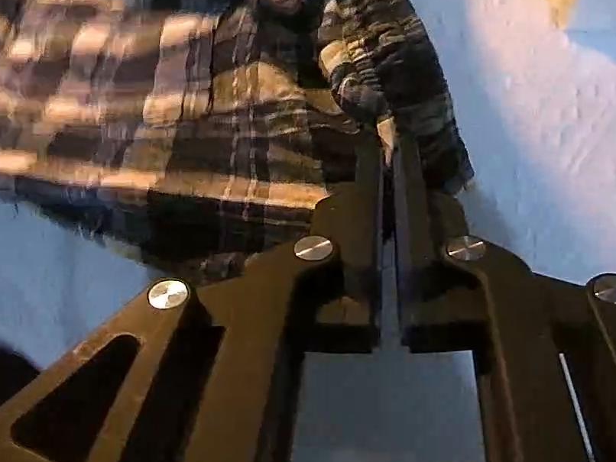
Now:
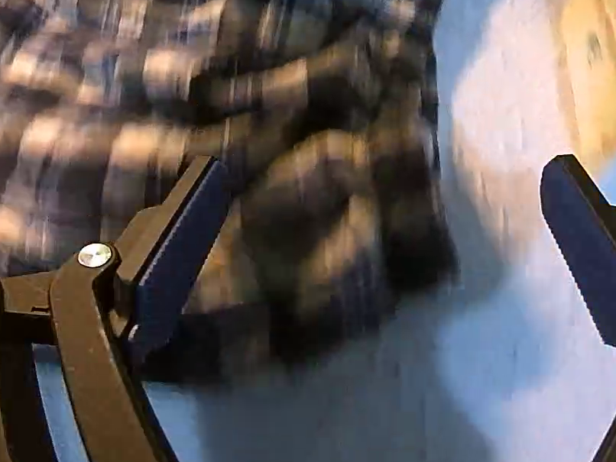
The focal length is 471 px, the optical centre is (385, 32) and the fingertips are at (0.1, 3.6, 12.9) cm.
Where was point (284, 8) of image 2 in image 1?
out of view
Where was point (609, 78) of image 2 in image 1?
out of view
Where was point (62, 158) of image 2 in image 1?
[116, 52]
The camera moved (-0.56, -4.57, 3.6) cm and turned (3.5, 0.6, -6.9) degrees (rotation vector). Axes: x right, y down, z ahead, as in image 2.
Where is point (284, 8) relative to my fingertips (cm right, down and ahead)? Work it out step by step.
Match in image 1: out of view, so can't triangulate
Estimated depth ≈ 20.4 cm
Right of the camera = (x - centre x) * depth / focal length = (284 - 385) * 20.4 / 471 = -4.4 cm
Down from the camera = (y - centre y) * depth / focal length = (8 - 32) * 20.4 / 471 = -1.0 cm
Offset = (right, down, depth) - fingertips = (-4.4, -1.0, 20.4) - (0.1, 3.6, 12.9) = (-4.5, -4.6, 7.5) cm
Is that point where the fingertips would close? no
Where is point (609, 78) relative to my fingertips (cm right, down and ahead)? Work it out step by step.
Match in image 1: out of view, so can't triangulate
Estimated depth ≈ 19.0 cm
Right of the camera ≈ 9.8 cm
Down from the camera ≈ 2.0 cm
Offset = (right, down, depth) - fingertips = (9.8, 2.0, 19.0) - (0.1, 3.6, 12.9) = (9.7, -1.6, 6.1) cm
Is that point where the fingertips would close? no
